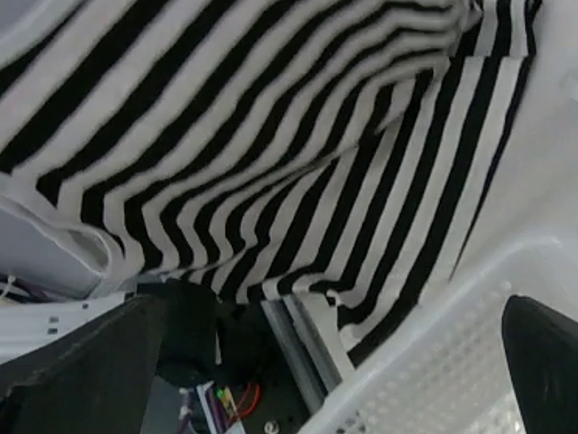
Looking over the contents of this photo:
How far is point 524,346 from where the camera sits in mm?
129

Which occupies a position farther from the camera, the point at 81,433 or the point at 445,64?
the point at 445,64

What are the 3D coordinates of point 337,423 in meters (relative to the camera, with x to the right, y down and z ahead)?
(0.034, 0.143, 0.416)

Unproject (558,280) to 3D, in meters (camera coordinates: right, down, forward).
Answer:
(0.174, 0.041, 0.379)

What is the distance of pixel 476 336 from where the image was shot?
407mm

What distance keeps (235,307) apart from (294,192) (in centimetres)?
13.7

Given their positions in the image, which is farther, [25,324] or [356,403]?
[25,324]

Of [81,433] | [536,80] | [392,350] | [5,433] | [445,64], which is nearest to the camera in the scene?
[5,433]

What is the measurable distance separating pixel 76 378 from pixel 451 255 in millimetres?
449

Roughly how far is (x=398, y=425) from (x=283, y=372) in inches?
6.93

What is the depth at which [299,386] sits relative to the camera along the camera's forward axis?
1.878 ft

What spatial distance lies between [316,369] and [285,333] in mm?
51

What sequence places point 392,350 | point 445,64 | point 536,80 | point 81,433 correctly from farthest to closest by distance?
point 445,64
point 536,80
point 392,350
point 81,433

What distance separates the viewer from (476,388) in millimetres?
438

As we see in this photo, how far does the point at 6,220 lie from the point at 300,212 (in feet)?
1.375

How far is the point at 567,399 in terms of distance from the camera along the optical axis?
105mm

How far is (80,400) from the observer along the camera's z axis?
105 mm

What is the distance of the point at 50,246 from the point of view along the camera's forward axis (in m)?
0.856

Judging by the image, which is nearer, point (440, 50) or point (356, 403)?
point (356, 403)

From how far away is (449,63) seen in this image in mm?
582

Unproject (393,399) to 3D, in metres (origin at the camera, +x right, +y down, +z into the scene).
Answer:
(0.073, 0.127, 0.418)

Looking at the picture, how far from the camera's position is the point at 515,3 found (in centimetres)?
56.5

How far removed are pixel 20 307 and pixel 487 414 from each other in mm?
399
